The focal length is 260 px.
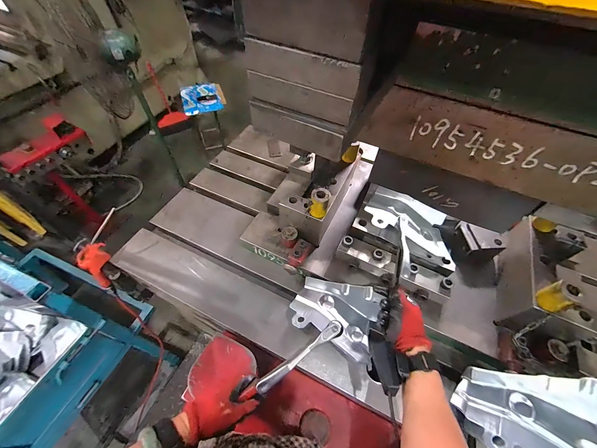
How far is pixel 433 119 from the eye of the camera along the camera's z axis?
29.5 cm

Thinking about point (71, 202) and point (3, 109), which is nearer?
point (3, 109)

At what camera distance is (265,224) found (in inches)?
26.89

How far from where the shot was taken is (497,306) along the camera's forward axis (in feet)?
1.86

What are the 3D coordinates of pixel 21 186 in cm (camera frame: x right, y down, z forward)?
(-122.9, -16.5, 113.5)

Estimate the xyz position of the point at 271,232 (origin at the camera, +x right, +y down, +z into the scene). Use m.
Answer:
(-0.072, 0.022, 0.672)

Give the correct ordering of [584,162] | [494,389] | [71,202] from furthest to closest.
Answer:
[71,202]
[494,389]
[584,162]

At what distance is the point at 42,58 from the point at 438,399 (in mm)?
1925

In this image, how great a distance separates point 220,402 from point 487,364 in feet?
1.68

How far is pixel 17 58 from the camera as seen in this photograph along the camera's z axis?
112.7 centimetres

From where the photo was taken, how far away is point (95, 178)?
5.251 ft

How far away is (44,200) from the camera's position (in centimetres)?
139.5

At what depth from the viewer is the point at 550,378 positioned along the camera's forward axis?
41.6cm

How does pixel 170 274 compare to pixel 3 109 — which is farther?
pixel 3 109

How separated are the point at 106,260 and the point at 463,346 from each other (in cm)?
83.6

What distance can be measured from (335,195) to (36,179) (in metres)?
1.43

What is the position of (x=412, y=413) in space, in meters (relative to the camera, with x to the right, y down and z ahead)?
(0.152, 0.253, 0.342)

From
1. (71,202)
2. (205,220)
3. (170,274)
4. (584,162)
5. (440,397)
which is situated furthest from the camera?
(71,202)

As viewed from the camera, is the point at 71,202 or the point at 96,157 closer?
the point at 71,202

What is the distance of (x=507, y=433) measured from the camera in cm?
40.4

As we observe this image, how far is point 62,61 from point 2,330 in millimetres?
1253

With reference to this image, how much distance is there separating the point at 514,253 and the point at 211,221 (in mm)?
762

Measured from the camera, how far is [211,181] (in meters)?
0.81
